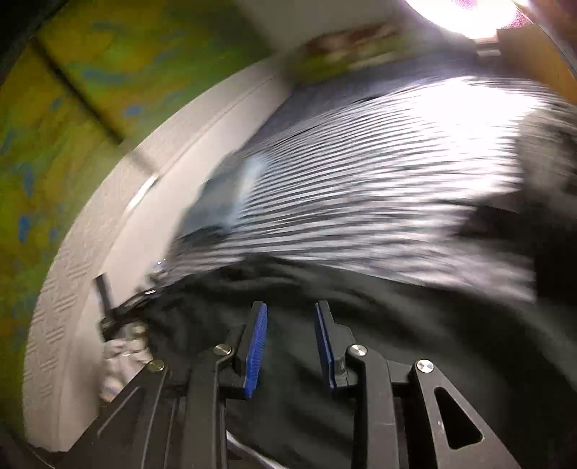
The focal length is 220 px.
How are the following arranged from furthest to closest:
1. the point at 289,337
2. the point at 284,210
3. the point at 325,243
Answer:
1. the point at 284,210
2. the point at 325,243
3. the point at 289,337

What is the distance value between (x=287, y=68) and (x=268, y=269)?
1741 millimetres

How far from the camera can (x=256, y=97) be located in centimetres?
113.3

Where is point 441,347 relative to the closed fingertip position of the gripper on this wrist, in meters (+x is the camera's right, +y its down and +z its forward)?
(0.149, 0.060, 0.034)

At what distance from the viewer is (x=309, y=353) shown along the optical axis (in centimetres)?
24.1

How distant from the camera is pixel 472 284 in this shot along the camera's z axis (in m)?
0.181

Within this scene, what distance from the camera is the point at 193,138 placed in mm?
805

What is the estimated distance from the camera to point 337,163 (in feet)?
1.510

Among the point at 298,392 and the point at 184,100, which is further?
the point at 184,100

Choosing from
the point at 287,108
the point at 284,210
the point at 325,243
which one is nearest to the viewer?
the point at 325,243

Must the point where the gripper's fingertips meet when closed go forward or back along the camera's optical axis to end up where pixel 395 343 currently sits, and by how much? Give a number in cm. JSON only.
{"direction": "forward", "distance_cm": 6.8}

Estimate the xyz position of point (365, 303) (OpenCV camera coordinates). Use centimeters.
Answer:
(9.0, 6.2, 23.9)

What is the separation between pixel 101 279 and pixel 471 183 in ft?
2.335

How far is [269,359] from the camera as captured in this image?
0.864 ft

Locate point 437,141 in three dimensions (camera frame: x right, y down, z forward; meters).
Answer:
(0.290, -0.208, 0.320)

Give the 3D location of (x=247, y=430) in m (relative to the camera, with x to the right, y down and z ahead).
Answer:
(-0.054, 0.242, 0.220)

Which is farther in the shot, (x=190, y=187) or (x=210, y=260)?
(x=190, y=187)

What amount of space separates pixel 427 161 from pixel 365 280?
0.251 meters

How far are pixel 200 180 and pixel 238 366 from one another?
982 mm

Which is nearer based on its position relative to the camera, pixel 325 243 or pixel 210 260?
pixel 325 243

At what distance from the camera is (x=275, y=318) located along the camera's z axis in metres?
0.299

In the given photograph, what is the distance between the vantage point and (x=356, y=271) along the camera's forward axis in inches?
11.27

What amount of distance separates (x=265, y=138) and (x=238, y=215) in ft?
1.676

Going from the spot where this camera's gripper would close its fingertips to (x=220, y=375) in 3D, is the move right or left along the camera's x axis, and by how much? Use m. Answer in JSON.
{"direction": "left", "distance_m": 0.025}

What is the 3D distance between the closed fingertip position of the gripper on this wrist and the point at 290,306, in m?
0.172

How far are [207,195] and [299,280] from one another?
1.730 ft

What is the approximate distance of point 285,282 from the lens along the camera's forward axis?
1.042 feet
